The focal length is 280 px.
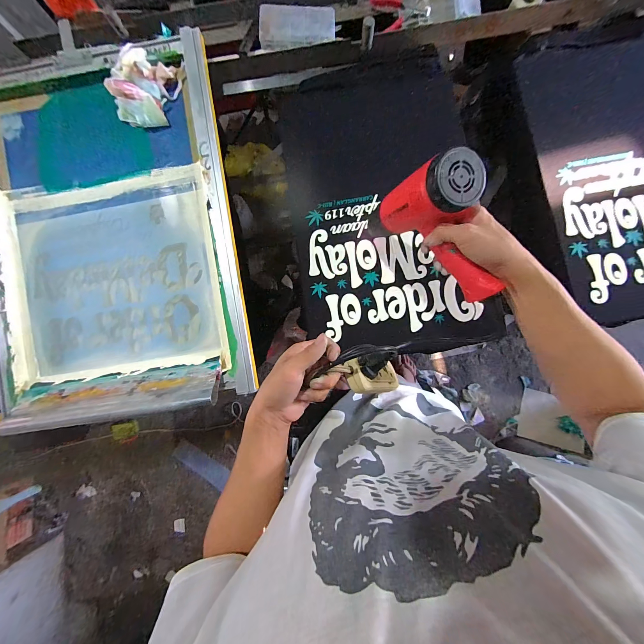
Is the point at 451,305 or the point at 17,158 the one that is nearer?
the point at 451,305

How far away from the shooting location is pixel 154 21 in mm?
676

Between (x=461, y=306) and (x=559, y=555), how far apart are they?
1.528ft

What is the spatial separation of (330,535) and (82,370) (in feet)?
2.107

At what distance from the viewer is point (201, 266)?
1.959 feet

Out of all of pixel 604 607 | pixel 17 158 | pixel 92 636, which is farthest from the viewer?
pixel 92 636

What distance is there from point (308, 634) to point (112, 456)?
1.792 metres

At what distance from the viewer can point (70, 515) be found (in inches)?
56.71

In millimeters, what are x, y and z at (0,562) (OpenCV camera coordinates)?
(-1413, 1058, 1212)

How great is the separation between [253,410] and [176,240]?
459 millimetres

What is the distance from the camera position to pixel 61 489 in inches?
57.85

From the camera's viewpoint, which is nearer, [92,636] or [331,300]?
[331,300]

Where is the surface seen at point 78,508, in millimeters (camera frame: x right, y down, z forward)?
(-1237, 944, 1396)

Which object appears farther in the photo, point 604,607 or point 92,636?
point 92,636

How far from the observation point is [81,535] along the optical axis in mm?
1373

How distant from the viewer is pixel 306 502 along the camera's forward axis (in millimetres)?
275

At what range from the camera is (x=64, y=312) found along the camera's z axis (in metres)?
0.612

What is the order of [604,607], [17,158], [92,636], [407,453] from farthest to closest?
[92,636], [17,158], [407,453], [604,607]

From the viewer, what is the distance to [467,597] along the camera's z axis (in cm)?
16.9

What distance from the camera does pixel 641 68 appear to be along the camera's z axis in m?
0.618

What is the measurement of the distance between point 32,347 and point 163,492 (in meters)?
1.253

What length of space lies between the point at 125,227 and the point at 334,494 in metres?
0.676

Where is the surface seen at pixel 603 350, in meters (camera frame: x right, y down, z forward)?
(0.324, 0.033, 0.318)
